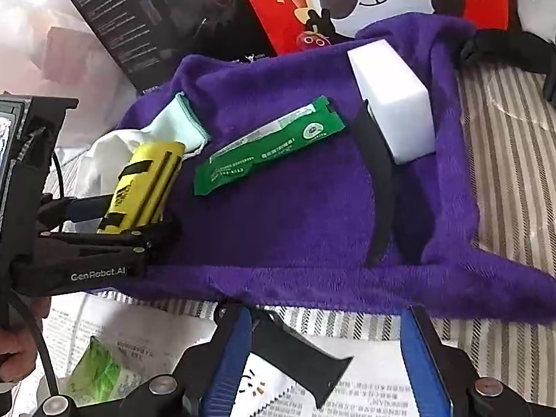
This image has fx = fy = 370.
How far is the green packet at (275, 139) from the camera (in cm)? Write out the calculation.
Real size: about 12.4 cm
Edges: (194, 178), (334, 112)
Size in pixels = sqrt((334 - 194)^2 + (178 - 112)^2) = 155 px
Distance from the camera = focal length * real size / size in pixels = 370 * 12.4 / 155 = 29.6 cm
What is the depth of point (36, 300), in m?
0.163
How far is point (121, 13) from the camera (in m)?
0.322
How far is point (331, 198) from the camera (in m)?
0.247
